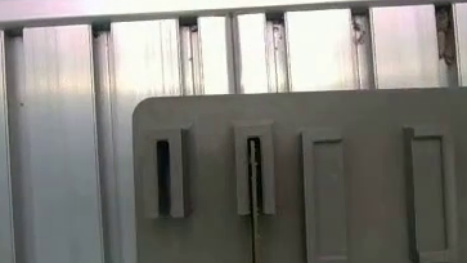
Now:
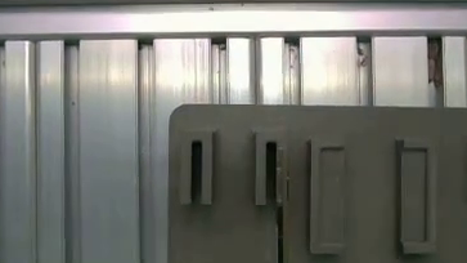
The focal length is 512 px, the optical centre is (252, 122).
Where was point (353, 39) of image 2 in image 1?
[347, 12]
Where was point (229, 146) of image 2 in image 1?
[204, 145]
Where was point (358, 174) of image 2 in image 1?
[361, 172]
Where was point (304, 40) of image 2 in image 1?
[289, 16]
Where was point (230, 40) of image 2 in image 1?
[203, 20]
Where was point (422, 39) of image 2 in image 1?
[429, 8]
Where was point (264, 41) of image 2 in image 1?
[242, 19]
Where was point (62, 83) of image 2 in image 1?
[4, 80]
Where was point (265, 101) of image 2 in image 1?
[246, 89]
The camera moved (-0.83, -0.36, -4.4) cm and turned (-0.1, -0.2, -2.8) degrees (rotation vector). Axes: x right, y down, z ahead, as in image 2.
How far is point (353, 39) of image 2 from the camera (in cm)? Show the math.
Same point in image 1: (347, 12)
Lens distortion: small
Corrected for the turn = (347, 12) rotated by (0.1, 0.2, 2.8) degrees = (354, 16)
Shift in y = 16 - 39 = -23 px
Pixels from centre = 16 - 122 = -106 px
Depth = (focal length · move down - pixels from centre · move ahead) / shift = (512 · (-0.36) - (-106) · (-4.4)) / (-23) = (-184.32 - 466.4) / (-23) = -650.72 / (-23) = 28.3 cm
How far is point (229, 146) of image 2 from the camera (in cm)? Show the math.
Same point in image 1: (204, 145)
Lens distortion: small
Corrected for the turn = (204, 145) rotated by (0.1, 0.2, 2.8) degrees = (205, 142)
Shift in x = 205 - 229 = -24 px
Pixels from centre = 205 - 252 = -47 px
Depth = (focal length · move right - pixels from centre · move ahead) / shift = (512 · (-0.83) - (-47) · (-4.4)) / (-24) = (-424.96 - 206.8) / (-24) = -631.76 / (-24) = 26.3 cm
